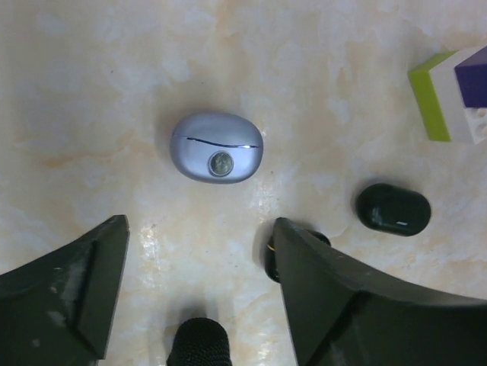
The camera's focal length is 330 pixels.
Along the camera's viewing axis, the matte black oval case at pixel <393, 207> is 25.8 cm out.
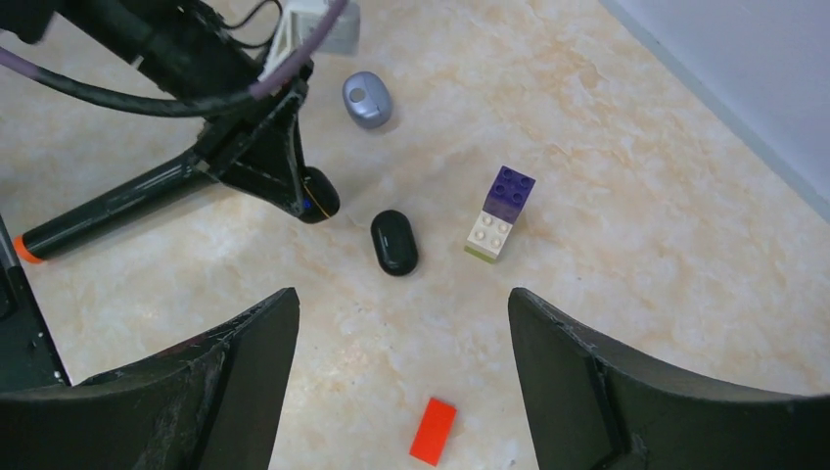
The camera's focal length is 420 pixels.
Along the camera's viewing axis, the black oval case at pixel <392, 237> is 40.6 cm out.
